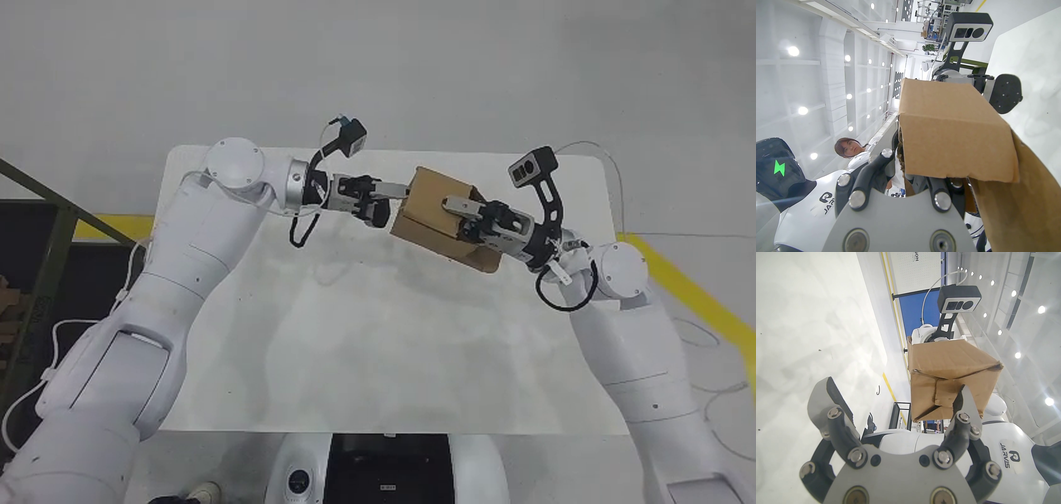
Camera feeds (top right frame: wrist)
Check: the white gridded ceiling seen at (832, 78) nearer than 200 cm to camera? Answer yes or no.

No

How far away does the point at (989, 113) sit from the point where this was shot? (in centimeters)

7.8 cm

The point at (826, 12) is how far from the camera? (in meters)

2.925 m

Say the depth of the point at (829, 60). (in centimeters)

369.2 cm

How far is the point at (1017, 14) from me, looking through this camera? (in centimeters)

100.8 cm

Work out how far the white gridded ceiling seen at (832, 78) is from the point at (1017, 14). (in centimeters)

480.0 cm

